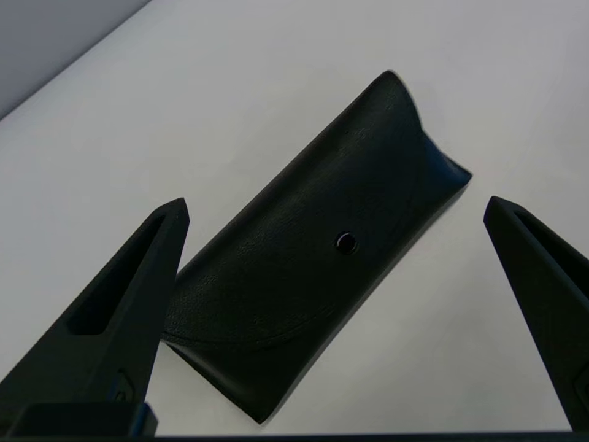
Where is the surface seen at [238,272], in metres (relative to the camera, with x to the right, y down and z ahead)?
(-0.024, 0.022, 0.173)

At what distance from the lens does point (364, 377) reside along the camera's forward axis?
187 mm

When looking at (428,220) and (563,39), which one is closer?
(428,220)

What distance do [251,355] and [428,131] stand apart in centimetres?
16.4

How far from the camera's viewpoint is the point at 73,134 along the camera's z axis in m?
0.27

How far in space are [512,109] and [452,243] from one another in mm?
98

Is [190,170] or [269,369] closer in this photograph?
[269,369]

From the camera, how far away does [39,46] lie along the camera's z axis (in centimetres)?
27.0

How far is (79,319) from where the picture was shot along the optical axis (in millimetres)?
80

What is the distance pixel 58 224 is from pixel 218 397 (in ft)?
0.46

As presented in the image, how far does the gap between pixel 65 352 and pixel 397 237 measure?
0.481 ft

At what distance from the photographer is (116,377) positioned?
7.4 centimetres

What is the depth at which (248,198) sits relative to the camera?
0.762ft

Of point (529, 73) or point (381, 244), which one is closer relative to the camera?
point (381, 244)

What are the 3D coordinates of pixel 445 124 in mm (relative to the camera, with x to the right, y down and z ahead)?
(92, -58, 236)

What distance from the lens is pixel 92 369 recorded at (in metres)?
0.07

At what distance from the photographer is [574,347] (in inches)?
3.12

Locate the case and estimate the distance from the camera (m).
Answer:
(293, 258), 0.176 m
